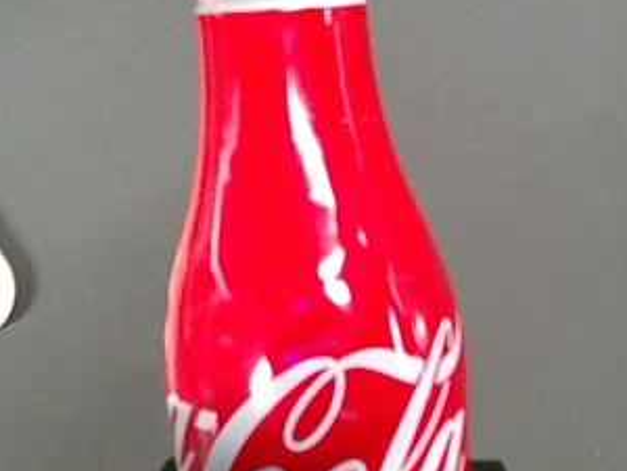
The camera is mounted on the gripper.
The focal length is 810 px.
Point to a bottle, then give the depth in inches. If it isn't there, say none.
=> [316, 327], 4 inches
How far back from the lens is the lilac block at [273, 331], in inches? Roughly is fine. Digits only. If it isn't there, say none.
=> none
